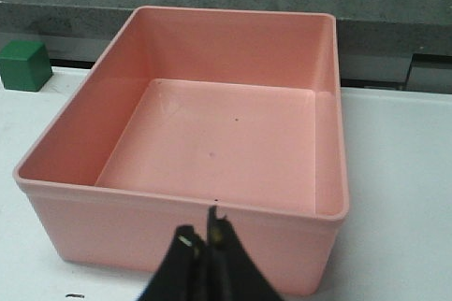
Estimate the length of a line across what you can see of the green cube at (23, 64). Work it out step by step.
True span: about 6.5 cm
Edge pixels: (23, 41), (23, 90)
Apparent span = 90 - 41 = 49 px
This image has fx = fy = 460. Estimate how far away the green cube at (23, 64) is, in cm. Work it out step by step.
Distance from the camera = focal length * true span / apparent span = 460 * 6.5 / 49 = 61.0 cm
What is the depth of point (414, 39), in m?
0.542
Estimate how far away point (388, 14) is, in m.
0.550
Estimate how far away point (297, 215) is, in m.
0.300
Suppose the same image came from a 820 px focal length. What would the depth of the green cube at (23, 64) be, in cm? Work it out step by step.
Distance from the camera = focal length * true span / apparent span = 820 * 6.5 / 49 = 108.8 cm
